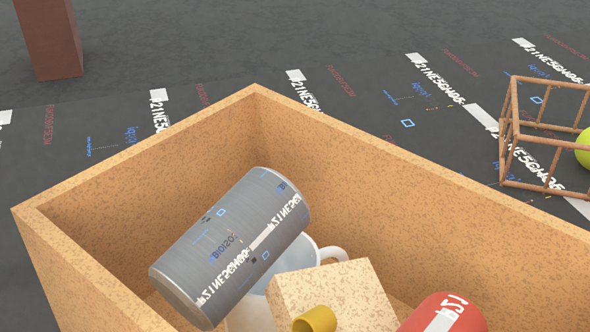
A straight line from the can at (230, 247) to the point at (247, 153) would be 20.1 centimeters long.
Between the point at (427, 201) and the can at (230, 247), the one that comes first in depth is the can at (230, 247).
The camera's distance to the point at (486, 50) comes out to 102.0 centimeters.
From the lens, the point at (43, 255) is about 39.6 centimeters away.
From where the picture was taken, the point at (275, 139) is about 55.5 centimeters away.
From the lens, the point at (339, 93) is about 88.2 centimeters away.
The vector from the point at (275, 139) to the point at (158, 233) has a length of 15.0 centimeters.
